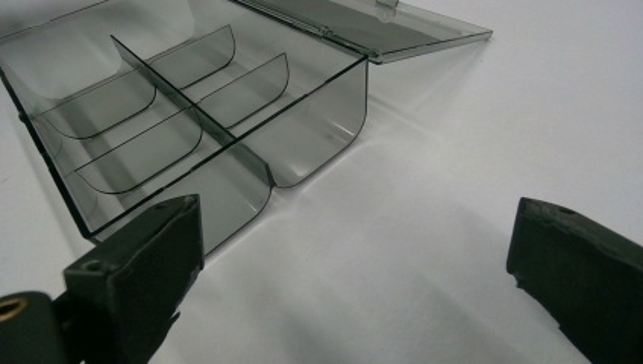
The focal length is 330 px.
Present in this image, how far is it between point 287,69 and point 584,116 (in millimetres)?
160

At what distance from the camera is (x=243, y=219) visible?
0.143 m

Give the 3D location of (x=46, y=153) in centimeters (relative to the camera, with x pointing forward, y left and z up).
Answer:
(12.2, 10.2, 1.0)

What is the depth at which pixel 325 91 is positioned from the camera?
13.1cm

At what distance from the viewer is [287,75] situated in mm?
195

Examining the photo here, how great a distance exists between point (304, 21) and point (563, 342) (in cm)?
16.8

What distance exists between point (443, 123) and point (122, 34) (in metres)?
0.221

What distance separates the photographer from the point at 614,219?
131mm

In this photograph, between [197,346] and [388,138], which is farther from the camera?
[388,138]

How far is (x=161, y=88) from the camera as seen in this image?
0.650 feet

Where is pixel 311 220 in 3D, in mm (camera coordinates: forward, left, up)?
(146, 4, -17)

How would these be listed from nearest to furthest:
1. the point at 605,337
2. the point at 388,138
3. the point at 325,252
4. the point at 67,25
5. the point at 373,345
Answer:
the point at 605,337 < the point at 373,345 < the point at 325,252 < the point at 388,138 < the point at 67,25

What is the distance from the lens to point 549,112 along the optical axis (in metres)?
0.172

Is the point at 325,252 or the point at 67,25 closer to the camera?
the point at 325,252

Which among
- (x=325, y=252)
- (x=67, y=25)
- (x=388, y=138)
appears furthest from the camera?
(x=67, y=25)

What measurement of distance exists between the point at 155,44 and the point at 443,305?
0.261m

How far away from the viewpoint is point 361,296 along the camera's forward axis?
0.122m

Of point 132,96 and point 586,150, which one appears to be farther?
point 132,96

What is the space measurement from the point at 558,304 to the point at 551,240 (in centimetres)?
1.4

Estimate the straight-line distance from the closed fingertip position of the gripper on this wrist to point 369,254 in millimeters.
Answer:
32

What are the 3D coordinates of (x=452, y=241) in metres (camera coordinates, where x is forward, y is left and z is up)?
(0.132, -0.053, -0.024)

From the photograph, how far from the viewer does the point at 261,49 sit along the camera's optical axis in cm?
20.3

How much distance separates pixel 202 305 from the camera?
0.127 m

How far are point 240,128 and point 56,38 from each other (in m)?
0.133

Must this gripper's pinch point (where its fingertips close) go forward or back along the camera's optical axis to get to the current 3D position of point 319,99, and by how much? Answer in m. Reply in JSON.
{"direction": "forward", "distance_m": 0.019}

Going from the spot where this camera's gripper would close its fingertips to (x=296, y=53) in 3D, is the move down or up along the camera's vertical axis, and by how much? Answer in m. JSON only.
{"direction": "up", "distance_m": 0.076}

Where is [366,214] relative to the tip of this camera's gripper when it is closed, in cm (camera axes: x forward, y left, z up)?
(3.2, -1.1, -0.8)
